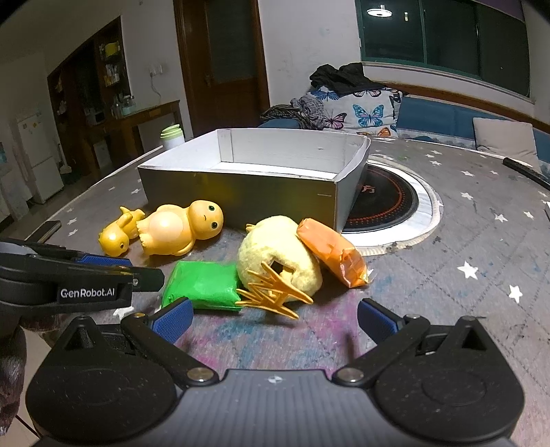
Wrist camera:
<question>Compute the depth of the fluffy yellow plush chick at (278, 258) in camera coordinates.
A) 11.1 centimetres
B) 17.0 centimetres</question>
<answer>B)</answer>
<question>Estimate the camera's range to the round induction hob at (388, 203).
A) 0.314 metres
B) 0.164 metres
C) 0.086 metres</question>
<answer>A)</answer>
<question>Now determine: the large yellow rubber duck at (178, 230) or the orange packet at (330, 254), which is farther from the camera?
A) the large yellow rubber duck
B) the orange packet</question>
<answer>A)</answer>
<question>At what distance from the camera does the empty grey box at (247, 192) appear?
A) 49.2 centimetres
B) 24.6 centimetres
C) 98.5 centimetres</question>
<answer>B)</answer>
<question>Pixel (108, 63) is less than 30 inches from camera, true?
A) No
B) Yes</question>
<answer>A)</answer>
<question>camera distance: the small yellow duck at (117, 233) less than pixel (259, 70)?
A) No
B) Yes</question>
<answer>B)</answer>
